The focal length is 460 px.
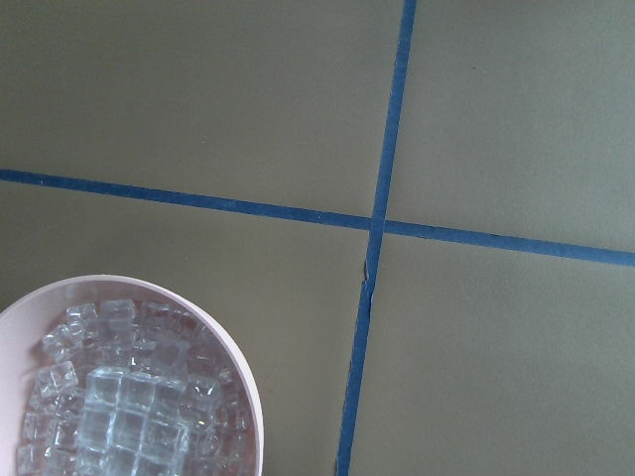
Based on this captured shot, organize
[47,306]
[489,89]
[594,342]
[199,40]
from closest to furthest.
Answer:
[47,306] < [594,342] < [489,89] < [199,40]

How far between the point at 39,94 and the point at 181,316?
25.1 centimetres

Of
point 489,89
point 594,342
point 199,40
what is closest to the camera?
point 594,342

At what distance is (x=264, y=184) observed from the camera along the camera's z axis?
0.38 meters

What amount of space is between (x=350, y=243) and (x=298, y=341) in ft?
0.29

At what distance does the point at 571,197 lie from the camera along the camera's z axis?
1.142 ft

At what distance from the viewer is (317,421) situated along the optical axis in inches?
13.85

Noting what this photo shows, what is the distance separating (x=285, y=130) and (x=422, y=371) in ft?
0.72

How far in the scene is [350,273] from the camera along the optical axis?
360 millimetres

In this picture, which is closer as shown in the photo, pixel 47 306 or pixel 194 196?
pixel 47 306

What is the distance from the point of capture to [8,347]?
0.31m

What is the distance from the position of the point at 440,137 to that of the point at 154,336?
262mm

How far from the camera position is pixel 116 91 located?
1.306 feet

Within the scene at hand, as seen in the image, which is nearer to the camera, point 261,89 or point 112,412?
point 112,412

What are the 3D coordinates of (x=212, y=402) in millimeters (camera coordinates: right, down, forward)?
(-71, 111, 307)

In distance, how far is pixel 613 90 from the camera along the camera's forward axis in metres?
0.35

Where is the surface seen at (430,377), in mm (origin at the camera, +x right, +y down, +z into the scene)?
(84, 106, 347)

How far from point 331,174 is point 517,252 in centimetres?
15.5

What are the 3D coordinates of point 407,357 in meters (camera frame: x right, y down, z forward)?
(0.067, 0.092, 0.350)

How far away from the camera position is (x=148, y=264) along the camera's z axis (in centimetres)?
37.9

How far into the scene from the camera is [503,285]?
1.141 ft

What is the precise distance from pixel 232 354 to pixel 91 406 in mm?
126
